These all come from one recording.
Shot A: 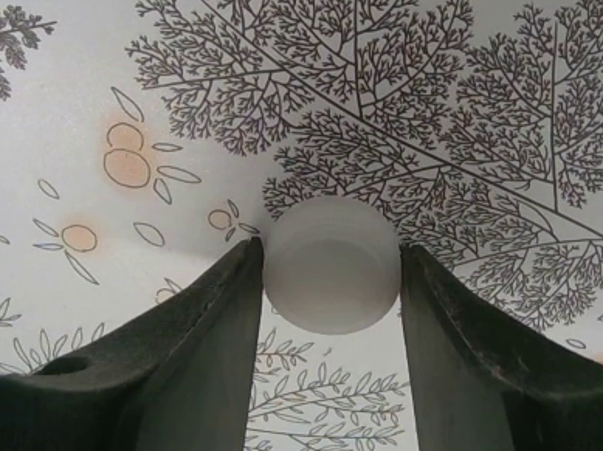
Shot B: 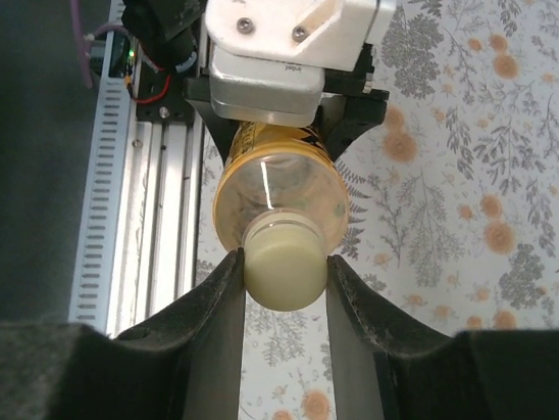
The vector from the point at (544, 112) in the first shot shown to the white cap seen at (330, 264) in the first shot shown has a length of six centimetres.
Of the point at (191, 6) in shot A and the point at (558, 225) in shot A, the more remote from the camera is the point at (558, 225) in shot A.
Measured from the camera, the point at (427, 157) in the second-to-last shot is fourteen centimetres away.
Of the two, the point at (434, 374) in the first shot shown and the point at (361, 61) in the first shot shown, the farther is the point at (361, 61) in the first shot shown.
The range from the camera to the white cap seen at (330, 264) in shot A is fourteen centimetres.
